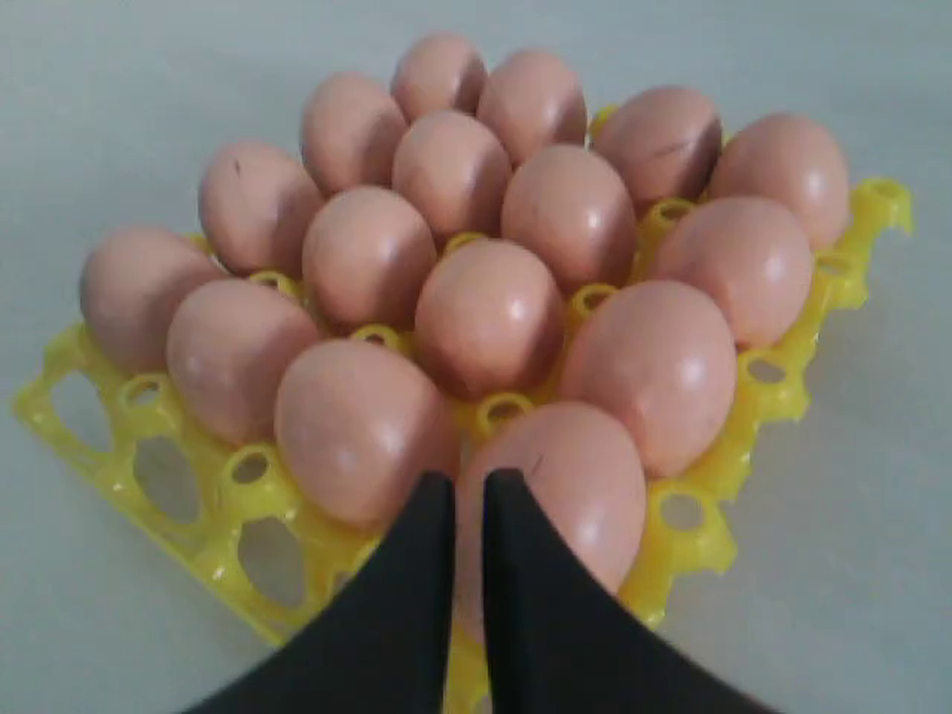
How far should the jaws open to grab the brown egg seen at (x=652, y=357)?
Around 3.9 cm across.

